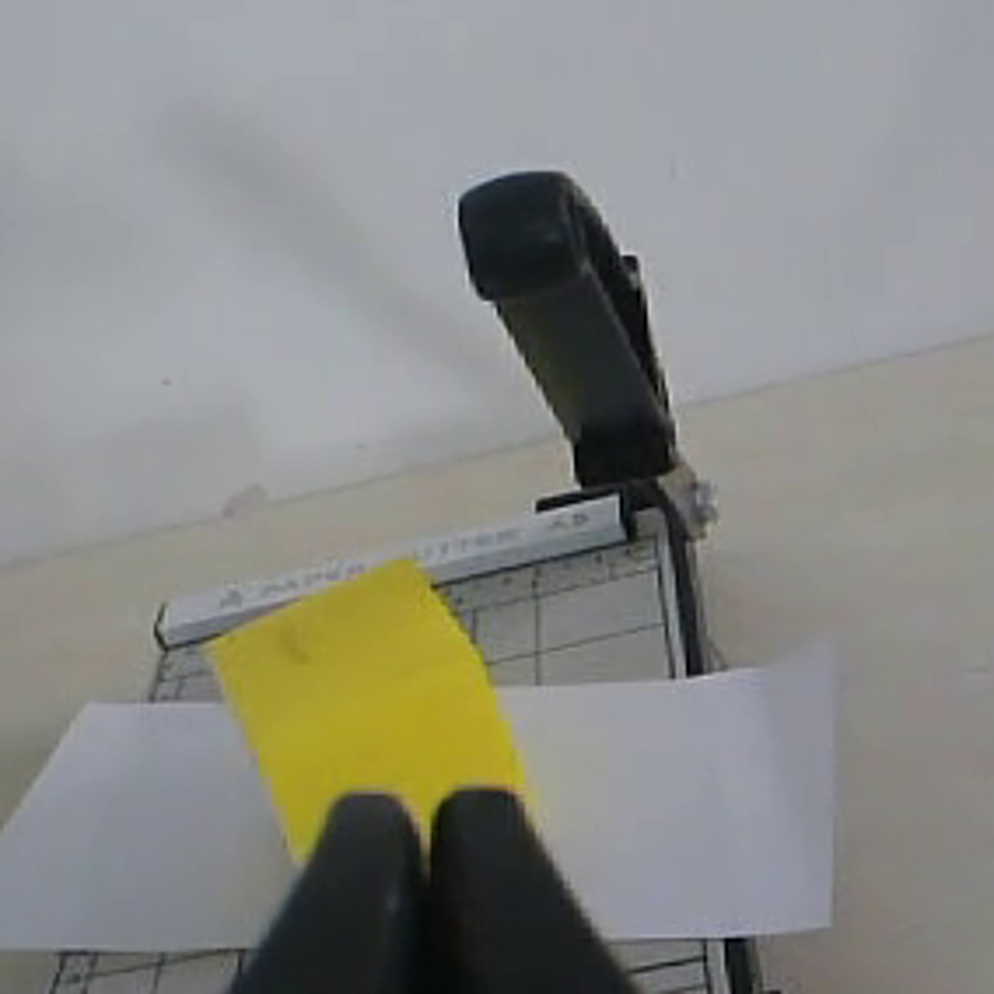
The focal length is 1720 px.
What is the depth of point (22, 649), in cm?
69.8
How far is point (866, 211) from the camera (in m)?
0.642
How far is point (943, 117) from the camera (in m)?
0.621
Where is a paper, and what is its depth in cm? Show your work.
Pixel: (358, 691)
Edge pixels: (259, 770), (485, 675)
Size in pixels = √((485 − 259)² + (770 − 675)²) = 245 px
True size ≈ 5.8 cm
Distance from the camera = focal length × true size / size in pixels = 1720 × 5.8 / 245 = 40.7 cm
